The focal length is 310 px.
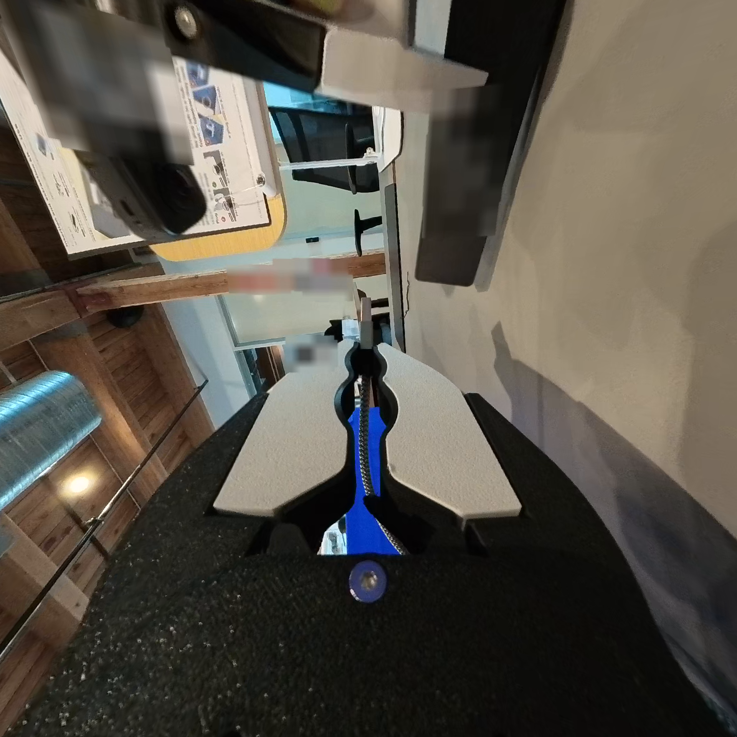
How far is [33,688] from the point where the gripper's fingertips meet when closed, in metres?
3.99

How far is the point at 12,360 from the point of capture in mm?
2407

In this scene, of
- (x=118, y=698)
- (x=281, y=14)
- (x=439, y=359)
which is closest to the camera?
(x=118, y=698)

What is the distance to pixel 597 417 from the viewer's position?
103 millimetres

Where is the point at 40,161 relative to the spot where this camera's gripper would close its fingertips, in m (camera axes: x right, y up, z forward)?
(-0.509, 0.313, 0.339)

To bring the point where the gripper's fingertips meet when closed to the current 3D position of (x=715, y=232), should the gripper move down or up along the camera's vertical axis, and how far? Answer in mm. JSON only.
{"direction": "up", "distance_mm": 18}

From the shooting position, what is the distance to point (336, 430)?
0.08m

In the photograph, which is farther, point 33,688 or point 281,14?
point 33,688

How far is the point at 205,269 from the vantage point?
360.6 centimetres

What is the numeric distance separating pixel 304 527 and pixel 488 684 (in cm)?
4.1

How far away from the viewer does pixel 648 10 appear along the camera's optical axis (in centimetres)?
7.0

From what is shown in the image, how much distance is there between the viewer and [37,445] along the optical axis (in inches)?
67.30

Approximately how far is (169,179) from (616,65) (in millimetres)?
180

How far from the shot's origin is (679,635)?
8.4cm

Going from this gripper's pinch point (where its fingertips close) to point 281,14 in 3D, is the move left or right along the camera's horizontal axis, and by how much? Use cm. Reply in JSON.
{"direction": "left", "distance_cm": 2.3}

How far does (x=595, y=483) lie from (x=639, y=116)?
4.24 inches

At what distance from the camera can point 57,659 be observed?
7.984 feet

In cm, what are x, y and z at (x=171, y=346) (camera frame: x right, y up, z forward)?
(-248.4, 28.4, 390.4)

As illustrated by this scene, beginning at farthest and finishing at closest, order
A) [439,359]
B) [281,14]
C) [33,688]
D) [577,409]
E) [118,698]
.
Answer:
1. [33,688]
2. [439,359]
3. [577,409]
4. [281,14]
5. [118,698]

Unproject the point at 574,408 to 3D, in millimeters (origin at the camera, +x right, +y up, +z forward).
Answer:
(76, -15, 114)

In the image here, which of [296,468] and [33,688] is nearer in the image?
[296,468]

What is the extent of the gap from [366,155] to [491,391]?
0.40m

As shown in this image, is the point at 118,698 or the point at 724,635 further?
the point at 724,635

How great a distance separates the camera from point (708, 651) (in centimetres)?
7.6

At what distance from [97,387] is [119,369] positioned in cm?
79.6

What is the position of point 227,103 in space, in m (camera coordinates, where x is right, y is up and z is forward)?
(-0.168, 0.316, 0.368)

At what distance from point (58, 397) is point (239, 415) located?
101.29 inches
